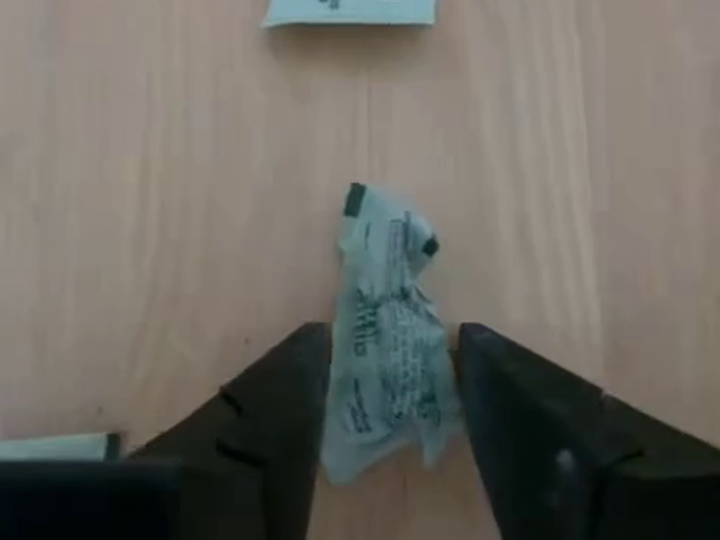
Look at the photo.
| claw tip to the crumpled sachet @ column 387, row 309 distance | 0.007 m |
